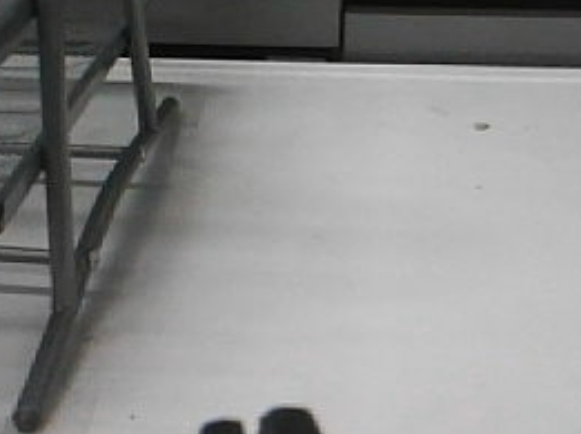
- Relative to the camera, is the surface at (294, 105) nearer than the surface at (21, 192)? (yes/no)
- no
- Relative to the camera, is the surface at (537, 208) nearer than the surface at (223, 72)? (yes/no)
- yes
- Relative to the camera, is the surface at (406, 101) nearer than the surface at (232, 201)? (yes/no)
- no
- Guess how far the surface at (370, 141) is from the lens. Use mm. Reply in plain English.
- From the viewpoint of this photo, the surface at (370, 141) is 592 mm away.
- From the surface at (370, 141), how far is the surface at (223, 72)? Use mm. Reply in plain English.
- In the real scene, the surface at (370, 141) and the surface at (223, 72) are separated by 130 mm, point to point.
- What's the straight distance from the surface at (406, 101) over to the surface at (232, 201)? Use mm. Reply in plain English.
- The surface at (406, 101) and the surface at (232, 201) are 151 mm apart.
- Checking: how far is the surface at (537, 208) from the surface at (21, 192)? Use mm. Reply in plain English.
- The Euclidean distance from the surface at (537, 208) to the surface at (21, 192) measures 255 mm.
